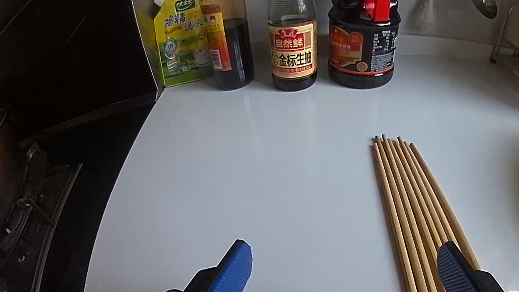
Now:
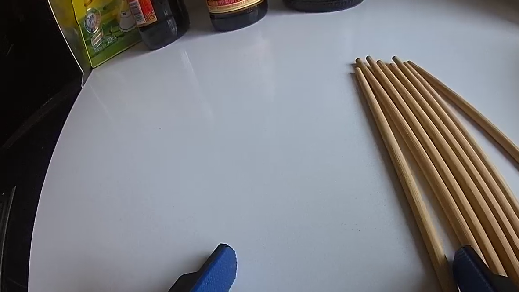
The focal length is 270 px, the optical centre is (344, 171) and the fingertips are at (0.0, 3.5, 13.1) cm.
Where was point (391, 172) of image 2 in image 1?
[390, 231]
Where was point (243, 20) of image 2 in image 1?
[298, 85]
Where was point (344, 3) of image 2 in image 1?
[374, 84]
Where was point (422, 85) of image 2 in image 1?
[414, 164]
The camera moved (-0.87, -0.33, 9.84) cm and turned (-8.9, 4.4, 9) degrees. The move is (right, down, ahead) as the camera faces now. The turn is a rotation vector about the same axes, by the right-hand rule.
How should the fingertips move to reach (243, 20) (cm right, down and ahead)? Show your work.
Same point in image 1: (298, 85)
Lens distortion: too large to triangulate
Depth ≈ 23.2 cm
Right of the camera ≈ -10.4 cm
Down from the camera ≈ -15.5 cm
Offset = (right, down, depth) − fingertips = (-10.4, -15.5, 23.2) − (0.0, 3.5, 13.1) = (-10.4, -19.0, 10.1) cm
Would closing now pinch that exact spot? no
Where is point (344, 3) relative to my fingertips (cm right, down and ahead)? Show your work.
Same point in image 1: (374, 84)
Lens distortion: too large to triangulate
Depth ≈ 25.1 cm
Right of the camera ≈ 0.0 cm
Down from the camera ≈ -18.1 cm
Offset = (right, down, depth) − fingertips = (0.0, -18.1, 25.1) − (0.0, 3.5, 13.1) = (0.0, -21.6, 12.0) cm
Would closing now pinch that exact spot? no
